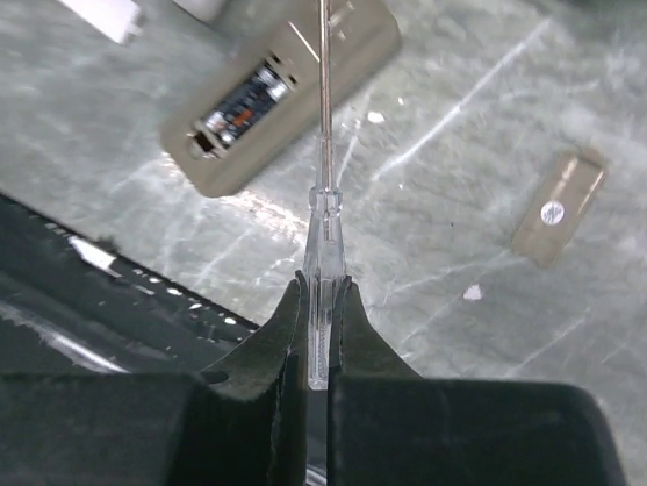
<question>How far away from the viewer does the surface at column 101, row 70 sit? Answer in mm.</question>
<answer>260 millimetres</answer>
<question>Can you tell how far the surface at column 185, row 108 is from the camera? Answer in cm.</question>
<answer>23.7 centimetres</answer>
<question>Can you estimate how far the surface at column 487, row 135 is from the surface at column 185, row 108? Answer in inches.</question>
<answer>6.1 inches</answer>
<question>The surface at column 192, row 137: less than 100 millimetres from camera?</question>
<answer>no</answer>
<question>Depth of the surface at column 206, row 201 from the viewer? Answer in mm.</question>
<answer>262 millimetres</answer>
